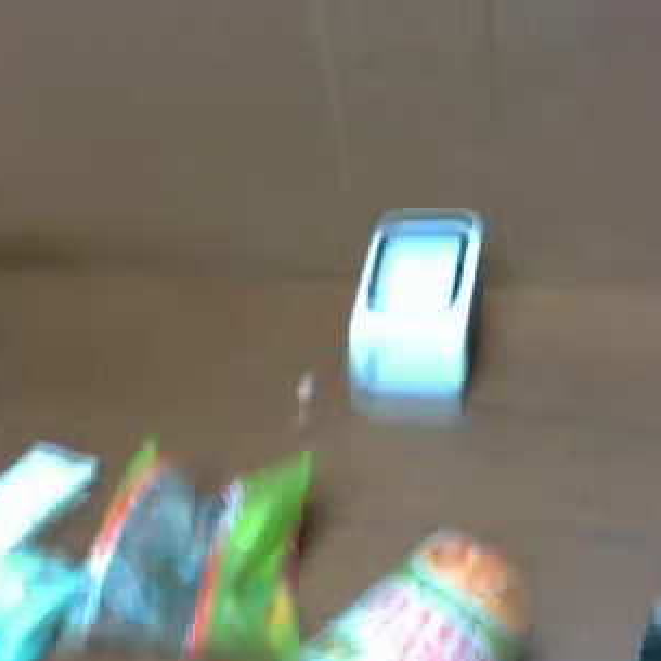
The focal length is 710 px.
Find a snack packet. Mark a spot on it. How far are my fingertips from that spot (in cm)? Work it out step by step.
Where the fingertips would meet: at (291, 645), depth ≈ 9.5 cm
Snack packet: at (191, 599), depth ≈ 42.2 cm
Forward = object depth - fingertip depth = 42.2 - 9.5 = 32.7 cm
Right of the fingertips ≈ -6.1 cm
Down from the fingertips ≈ 9.3 cm
Straight-line distance = √(forward² + right² + down²) = √(32.7² + (-6.1)² + 9.3²) = 34.5 cm
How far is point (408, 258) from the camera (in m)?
0.561
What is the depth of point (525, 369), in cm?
55.4
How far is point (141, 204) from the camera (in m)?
0.788
